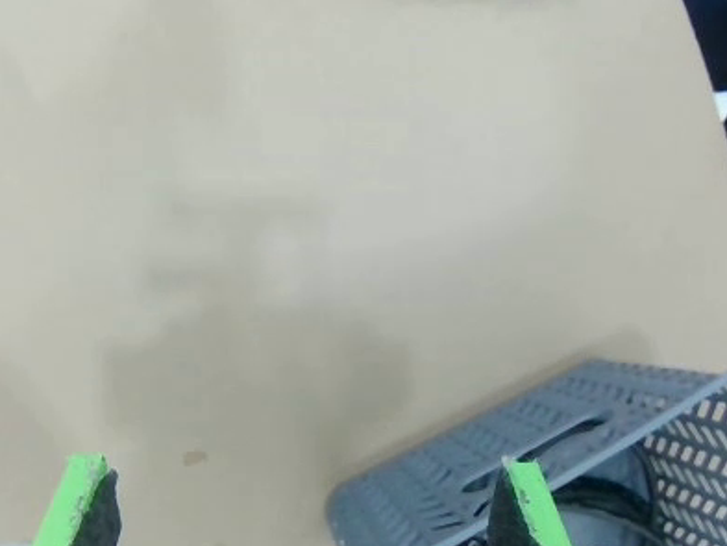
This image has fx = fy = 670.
> Work out which of pixel (513, 350) and pixel (28, 298) is closer to the camera.
Closer: pixel (28, 298)
> Say how far pixel (28, 298) is from pixel (293, 211).
I get 15.0 cm.
> What's the distance from my viewpoint to pixel (293, 211)?
Somewhere near 35.7 cm.
> Depth of pixel (713, 459) from the viewer?
It's 33.6 cm away.
